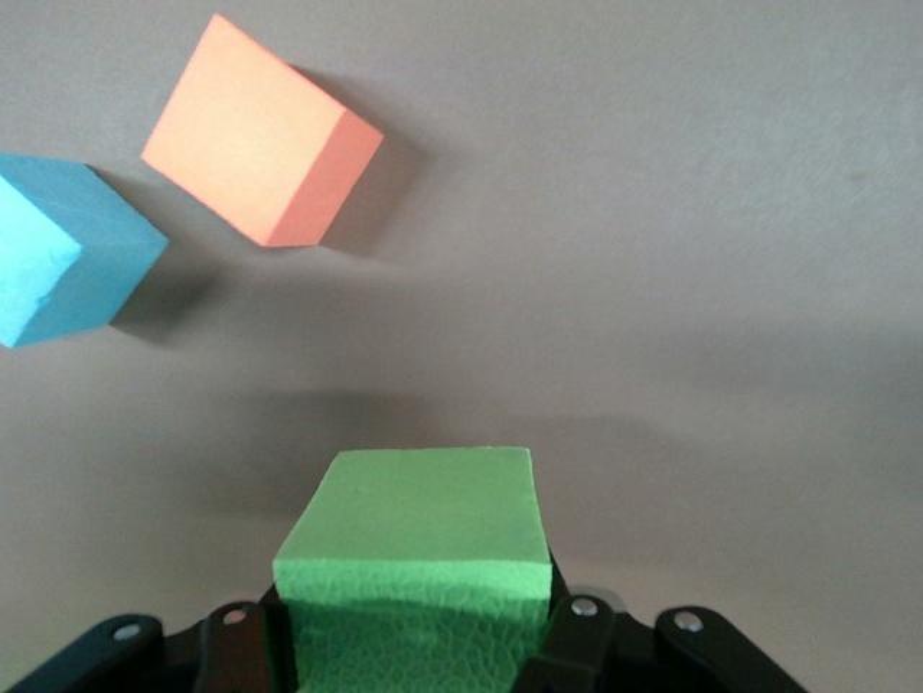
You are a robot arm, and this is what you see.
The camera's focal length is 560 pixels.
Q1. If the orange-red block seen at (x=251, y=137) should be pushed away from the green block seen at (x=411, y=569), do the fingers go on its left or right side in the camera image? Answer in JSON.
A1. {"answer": "right"}

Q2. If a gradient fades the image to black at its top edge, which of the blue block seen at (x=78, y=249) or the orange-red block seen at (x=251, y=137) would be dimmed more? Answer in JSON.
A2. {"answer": "the orange-red block"}

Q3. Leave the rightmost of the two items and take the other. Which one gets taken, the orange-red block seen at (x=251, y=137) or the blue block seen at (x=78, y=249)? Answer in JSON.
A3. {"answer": "the blue block"}

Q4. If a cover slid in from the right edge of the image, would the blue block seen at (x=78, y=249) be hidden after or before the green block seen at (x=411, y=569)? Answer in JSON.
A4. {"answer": "after"}

